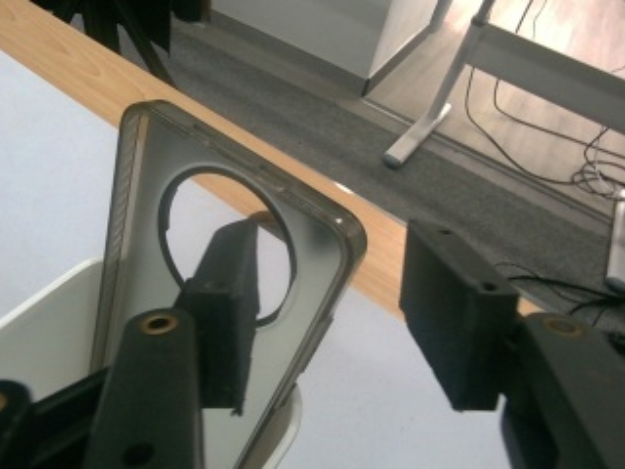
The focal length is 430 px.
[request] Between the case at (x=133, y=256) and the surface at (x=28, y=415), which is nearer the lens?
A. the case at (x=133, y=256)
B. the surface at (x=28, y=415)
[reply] B
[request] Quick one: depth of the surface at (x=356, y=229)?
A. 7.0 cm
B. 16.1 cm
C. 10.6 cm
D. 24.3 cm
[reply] C
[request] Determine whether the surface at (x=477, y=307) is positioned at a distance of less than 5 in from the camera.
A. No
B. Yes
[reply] B
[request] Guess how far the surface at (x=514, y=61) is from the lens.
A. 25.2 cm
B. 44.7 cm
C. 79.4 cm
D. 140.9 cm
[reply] D
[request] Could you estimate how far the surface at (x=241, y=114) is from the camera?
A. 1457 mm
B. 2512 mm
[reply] A
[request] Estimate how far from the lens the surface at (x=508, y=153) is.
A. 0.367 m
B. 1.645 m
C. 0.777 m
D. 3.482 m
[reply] B
